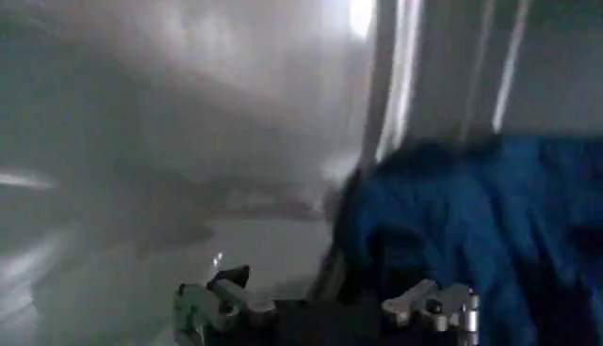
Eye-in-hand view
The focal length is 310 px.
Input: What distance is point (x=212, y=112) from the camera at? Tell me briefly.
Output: About 0.181m.
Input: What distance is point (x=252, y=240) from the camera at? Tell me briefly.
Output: About 0.223m.
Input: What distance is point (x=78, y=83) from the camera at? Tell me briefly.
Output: About 0.136m.
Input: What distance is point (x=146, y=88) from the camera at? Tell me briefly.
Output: About 0.155m.
